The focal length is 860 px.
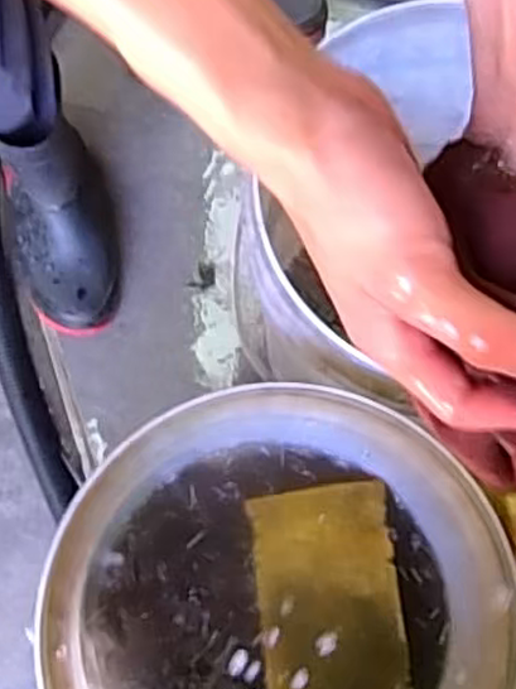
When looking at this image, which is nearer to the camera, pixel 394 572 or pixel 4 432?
pixel 394 572

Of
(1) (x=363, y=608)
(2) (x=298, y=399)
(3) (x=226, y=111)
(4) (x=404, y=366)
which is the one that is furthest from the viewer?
(1) (x=363, y=608)

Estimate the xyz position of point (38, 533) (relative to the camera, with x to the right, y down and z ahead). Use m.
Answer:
(-0.245, 0.211, 0.952)

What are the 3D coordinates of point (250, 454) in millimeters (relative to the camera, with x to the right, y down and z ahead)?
(-6, 89, 692)

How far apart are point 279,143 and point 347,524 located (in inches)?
17.77

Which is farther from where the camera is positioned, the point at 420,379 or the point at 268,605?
the point at 268,605

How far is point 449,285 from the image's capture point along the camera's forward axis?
0.888 feet

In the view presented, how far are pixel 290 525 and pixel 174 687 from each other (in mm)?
150

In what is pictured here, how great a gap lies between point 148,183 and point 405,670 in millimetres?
623

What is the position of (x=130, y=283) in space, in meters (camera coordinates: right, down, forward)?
(-0.146, -0.070, 0.993)

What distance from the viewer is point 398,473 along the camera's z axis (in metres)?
0.65

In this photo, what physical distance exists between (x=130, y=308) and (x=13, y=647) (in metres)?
0.40

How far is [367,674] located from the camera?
2.110 ft

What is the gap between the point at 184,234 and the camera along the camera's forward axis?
1003mm

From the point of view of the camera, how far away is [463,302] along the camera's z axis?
0.27 m

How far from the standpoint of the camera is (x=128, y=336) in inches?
38.44

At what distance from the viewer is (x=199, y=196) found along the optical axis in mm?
1016

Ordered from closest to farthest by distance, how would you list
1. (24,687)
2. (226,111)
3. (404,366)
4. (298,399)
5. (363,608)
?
(226,111) → (404,366) → (298,399) → (363,608) → (24,687)

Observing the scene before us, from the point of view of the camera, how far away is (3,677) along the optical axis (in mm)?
942

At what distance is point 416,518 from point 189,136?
21.87 inches

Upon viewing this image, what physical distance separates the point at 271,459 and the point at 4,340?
419mm

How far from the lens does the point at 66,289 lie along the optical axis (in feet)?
3.03

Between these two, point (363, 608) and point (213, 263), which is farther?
point (213, 263)
